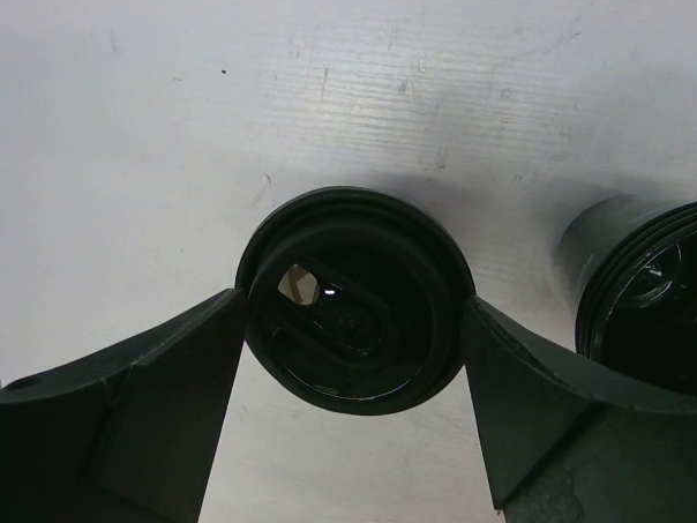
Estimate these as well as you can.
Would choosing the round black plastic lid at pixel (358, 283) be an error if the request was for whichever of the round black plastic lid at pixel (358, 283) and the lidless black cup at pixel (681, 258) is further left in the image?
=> No.
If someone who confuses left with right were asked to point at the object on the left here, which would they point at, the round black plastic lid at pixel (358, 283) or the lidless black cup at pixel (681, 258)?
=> The lidless black cup.
